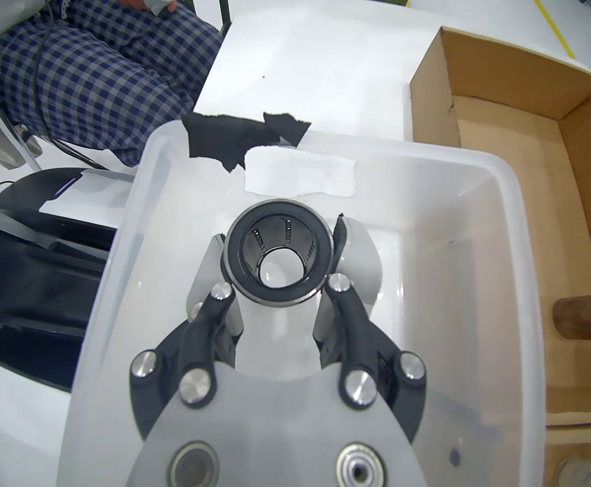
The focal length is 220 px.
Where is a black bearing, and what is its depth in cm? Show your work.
Position in the image: (276, 296)
Endpoints: (246, 297), (311, 208)
Span in pixels = sqrt((311 - 246)**2 + (297 - 208)**2) = 110 px
True span ~ 5.3 cm
Distance = focal length * true span / span in pixels = 220 * 5.3 / 110 = 10.6 cm
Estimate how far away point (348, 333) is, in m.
0.071
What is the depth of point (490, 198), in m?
0.110
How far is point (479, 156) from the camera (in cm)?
10.8
